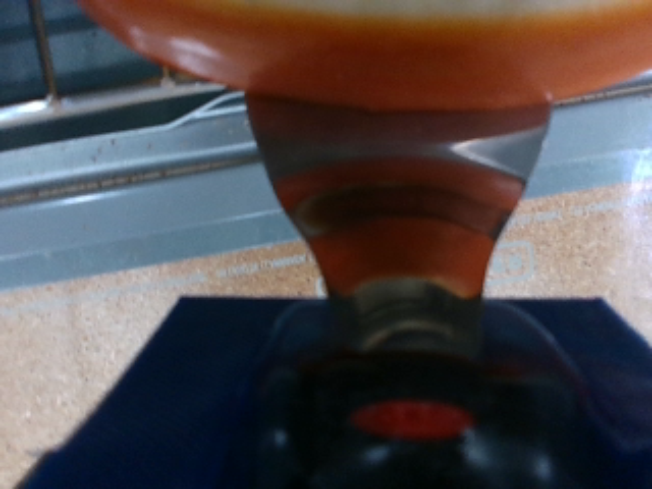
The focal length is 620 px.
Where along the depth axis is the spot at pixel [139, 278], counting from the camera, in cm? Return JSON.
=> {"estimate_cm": 23.1}
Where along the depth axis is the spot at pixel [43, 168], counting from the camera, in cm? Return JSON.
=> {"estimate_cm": 14.7}
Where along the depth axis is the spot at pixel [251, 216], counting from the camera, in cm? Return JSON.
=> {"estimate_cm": 16.4}
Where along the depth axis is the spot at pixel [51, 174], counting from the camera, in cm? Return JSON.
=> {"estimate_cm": 14.8}
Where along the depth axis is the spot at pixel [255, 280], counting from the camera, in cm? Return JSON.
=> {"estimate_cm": 23.2}
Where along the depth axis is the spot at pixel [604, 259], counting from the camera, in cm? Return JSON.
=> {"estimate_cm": 23.7}
